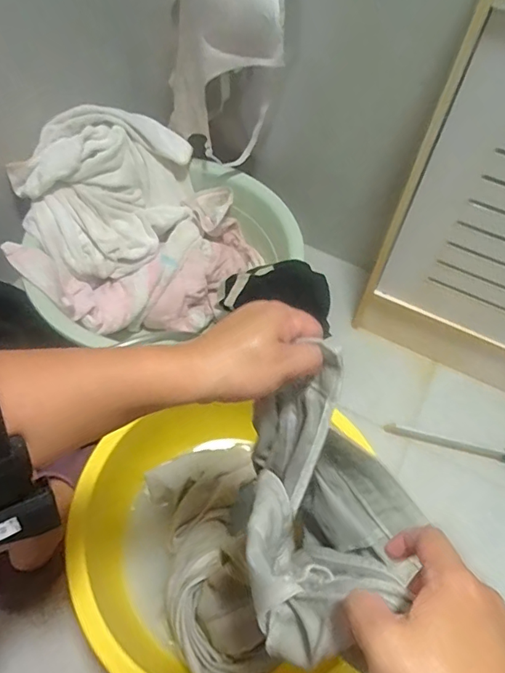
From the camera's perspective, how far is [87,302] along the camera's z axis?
80.8 centimetres

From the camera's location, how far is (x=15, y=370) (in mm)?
287

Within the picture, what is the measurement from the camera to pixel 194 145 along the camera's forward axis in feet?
3.066

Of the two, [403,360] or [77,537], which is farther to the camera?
[403,360]

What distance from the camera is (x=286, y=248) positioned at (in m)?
0.949

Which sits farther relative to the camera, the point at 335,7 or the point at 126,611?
the point at 335,7

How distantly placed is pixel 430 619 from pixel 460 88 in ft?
1.902

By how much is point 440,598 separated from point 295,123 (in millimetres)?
812

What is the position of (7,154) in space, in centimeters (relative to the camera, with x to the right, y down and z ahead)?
(-39.8, -29.5, 77.3)

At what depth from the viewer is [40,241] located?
0.822 metres

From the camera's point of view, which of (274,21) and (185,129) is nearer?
(274,21)

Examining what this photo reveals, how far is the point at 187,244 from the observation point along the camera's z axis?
2.968 ft

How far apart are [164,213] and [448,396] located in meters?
0.625

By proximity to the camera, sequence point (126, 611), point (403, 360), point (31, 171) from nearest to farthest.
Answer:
point (126, 611), point (31, 171), point (403, 360)

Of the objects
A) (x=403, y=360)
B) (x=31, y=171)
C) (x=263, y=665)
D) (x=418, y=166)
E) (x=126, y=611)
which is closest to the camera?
(x=263, y=665)

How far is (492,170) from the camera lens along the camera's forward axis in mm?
651

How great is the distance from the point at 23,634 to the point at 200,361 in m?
0.543

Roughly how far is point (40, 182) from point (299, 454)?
671 mm

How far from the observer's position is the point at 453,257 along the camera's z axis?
0.770m

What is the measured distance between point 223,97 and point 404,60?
0.304 meters

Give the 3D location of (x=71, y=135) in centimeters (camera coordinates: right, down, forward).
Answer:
(-32.6, -36.4, 86.0)

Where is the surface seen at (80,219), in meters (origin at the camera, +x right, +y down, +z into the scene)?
(-0.298, -0.203, 0.833)

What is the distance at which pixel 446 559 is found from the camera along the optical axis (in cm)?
28.7
